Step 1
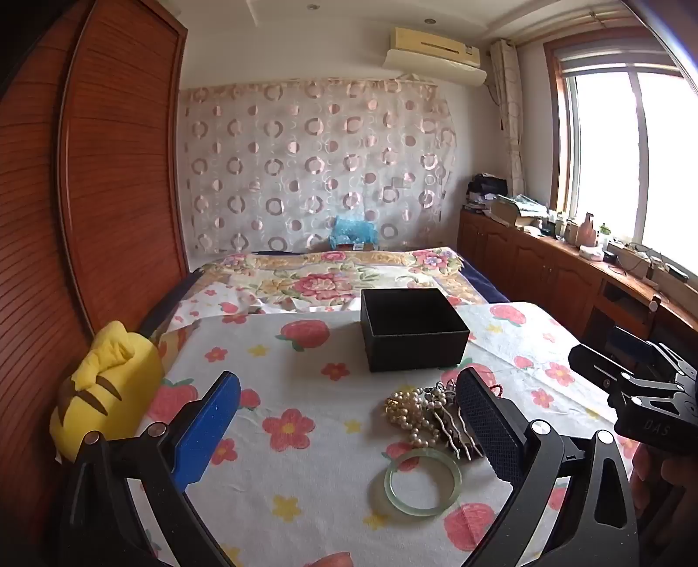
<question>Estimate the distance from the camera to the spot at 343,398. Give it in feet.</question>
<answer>1.0ft.</answer>
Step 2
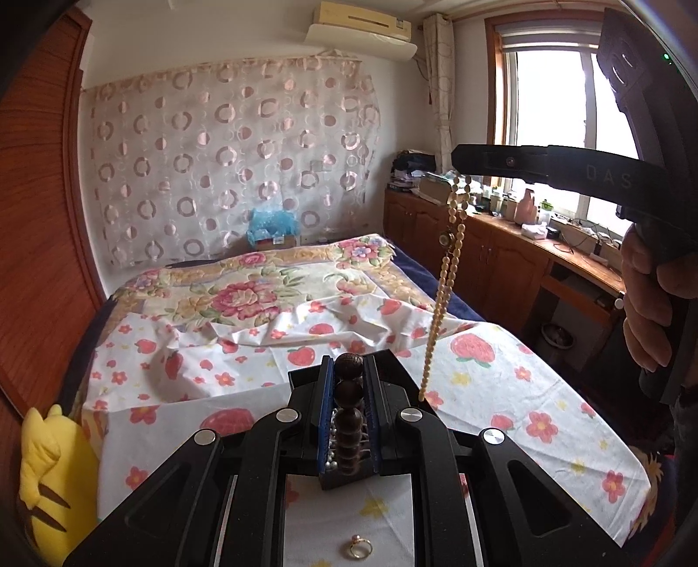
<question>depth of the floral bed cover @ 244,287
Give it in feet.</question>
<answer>3.6ft.</answer>
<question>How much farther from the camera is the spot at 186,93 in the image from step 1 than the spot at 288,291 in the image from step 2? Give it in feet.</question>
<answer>1.2ft.</answer>
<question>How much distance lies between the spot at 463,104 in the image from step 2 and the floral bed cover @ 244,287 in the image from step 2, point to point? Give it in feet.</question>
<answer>6.8ft.</answer>
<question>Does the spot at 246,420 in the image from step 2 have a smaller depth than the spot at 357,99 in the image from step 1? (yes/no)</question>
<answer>Yes.</answer>
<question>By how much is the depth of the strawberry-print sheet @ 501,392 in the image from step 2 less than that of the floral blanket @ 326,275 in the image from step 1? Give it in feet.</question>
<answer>3.3ft.</answer>
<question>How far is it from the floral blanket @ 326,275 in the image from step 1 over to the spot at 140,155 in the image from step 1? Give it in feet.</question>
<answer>3.4ft.</answer>
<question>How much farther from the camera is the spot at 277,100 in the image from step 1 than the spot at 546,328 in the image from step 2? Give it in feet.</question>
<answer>1.0ft.</answer>
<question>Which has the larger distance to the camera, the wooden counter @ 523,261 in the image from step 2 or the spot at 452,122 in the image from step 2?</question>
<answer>The spot at 452,122 in the image from step 2.</answer>
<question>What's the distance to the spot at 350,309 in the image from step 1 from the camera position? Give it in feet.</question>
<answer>3.3ft.</answer>
